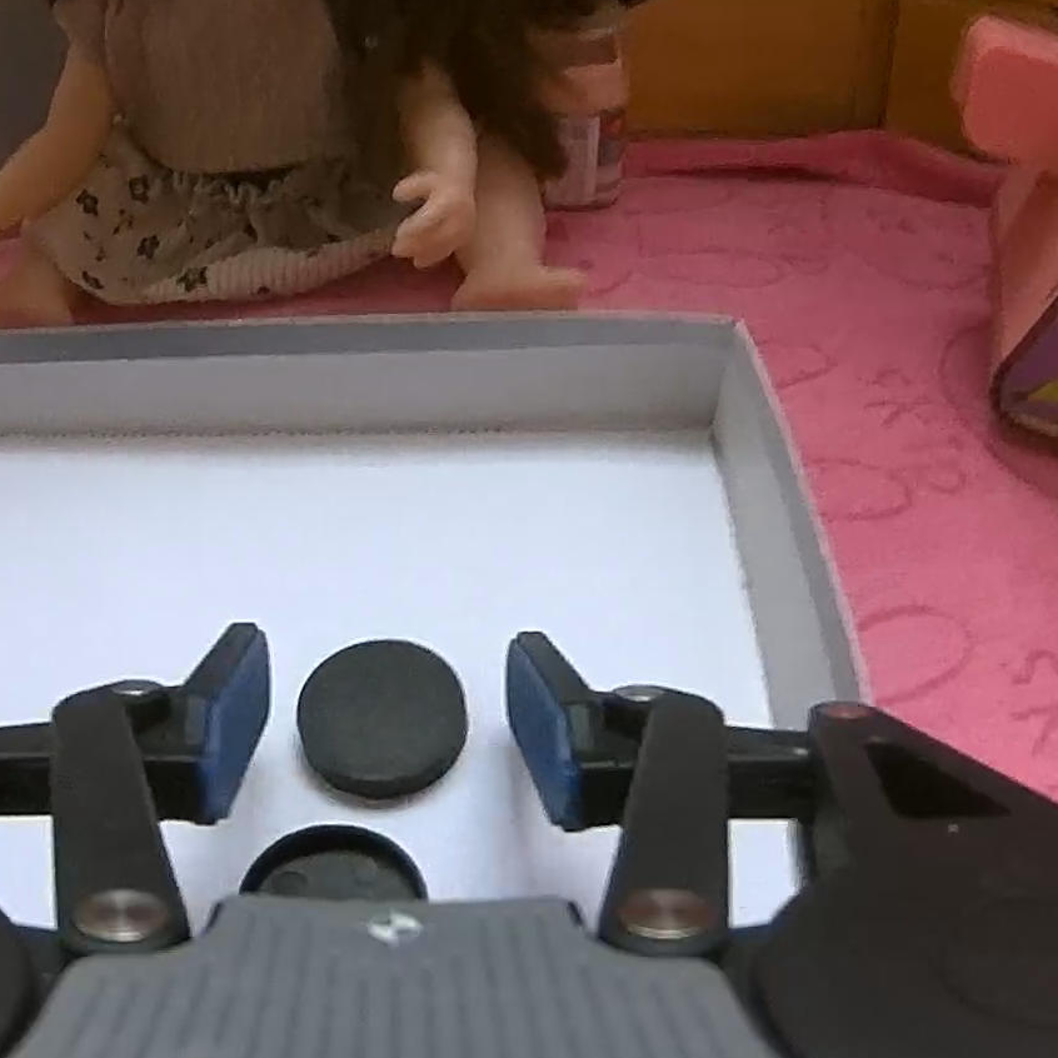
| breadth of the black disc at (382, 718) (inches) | 1.3 |
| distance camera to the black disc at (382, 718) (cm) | 17.3 |
